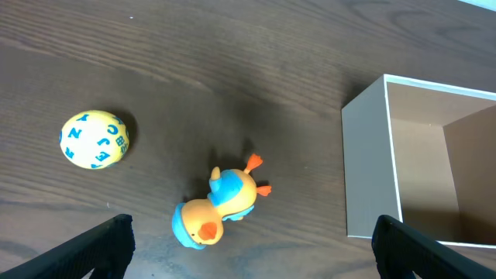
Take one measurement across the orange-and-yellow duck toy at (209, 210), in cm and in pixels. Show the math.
Real span ~ 12.3 cm
Endpoints: (179, 240), (262, 161)
Apparent span = sqrt((262 - 179)**2 + (240 - 161)**2) = 115 px
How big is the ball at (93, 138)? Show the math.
Real span ~ 6.2 cm
Endpoints: (80, 112), (107, 166)
Apparent span = sqrt((107 - 80)**2 + (166 - 112)**2) = 60 px
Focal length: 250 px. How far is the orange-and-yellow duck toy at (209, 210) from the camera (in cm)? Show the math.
Distance = focal length * real span / apparent span = 250 * 12.3 / 115 = 26.7 cm
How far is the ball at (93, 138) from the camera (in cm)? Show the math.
Distance = focal length * real span / apparent span = 250 * 6.2 / 60 = 25.8 cm
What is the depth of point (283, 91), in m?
0.38
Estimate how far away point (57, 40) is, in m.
0.34
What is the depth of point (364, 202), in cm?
30.1
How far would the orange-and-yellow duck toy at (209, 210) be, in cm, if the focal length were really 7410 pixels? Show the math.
Distance = focal length * real span / apparent span = 7410 * 12.3 / 115 = 792.5 cm
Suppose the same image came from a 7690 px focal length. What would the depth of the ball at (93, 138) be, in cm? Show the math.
Distance = focal length * real span / apparent span = 7690 * 6.2 / 60 = 794.6 cm
